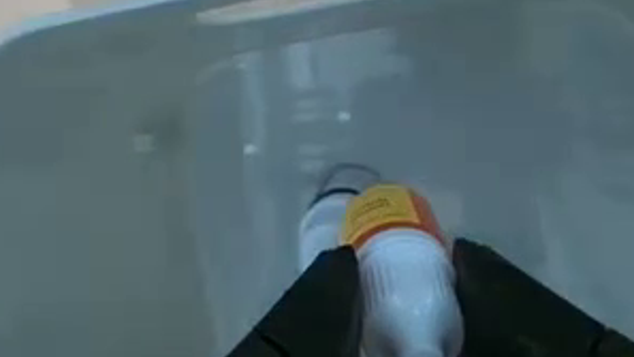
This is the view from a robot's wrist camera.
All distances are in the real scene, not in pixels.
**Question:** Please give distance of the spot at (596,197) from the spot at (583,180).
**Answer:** approx. 0.005 metres

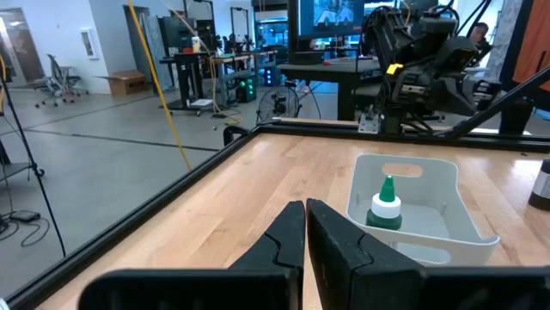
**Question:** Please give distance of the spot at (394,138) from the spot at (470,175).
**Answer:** approx. 0.209 metres

